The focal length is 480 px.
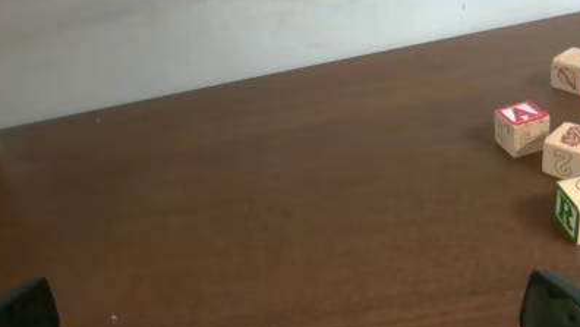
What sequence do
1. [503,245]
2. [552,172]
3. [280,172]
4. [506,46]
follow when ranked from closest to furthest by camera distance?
[503,245], [552,172], [280,172], [506,46]

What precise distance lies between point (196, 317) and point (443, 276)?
16.1 centimetres

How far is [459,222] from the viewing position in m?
0.33

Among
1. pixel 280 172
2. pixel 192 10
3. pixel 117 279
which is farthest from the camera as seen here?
pixel 192 10

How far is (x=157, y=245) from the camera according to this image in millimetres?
391

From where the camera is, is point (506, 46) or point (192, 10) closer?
point (506, 46)

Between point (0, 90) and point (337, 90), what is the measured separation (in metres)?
0.48

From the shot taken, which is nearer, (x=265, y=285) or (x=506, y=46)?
(x=265, y=285)

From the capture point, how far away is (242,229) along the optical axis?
1.256ft

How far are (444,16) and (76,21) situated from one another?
468mm

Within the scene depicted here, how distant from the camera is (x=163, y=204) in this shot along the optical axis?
43.9 centimetres

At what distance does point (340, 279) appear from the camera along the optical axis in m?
0.32

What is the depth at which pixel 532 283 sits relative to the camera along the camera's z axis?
0.09 meters

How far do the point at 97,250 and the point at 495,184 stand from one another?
1.069ft

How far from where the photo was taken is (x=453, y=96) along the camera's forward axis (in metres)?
0.47

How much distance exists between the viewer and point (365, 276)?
0.31m

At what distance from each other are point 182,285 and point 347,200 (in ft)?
0.46

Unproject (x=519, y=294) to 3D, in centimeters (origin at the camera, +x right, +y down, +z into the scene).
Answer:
(13.2, 7.5, 27.6)

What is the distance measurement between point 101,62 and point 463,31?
0.48 m

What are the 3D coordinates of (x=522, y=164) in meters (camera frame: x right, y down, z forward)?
(0.179, 0.001, 0.365)

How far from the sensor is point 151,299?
343 millimetres

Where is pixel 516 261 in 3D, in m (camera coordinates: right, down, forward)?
(0.139, 0.060, 0.294)

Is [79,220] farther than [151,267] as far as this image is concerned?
Yes
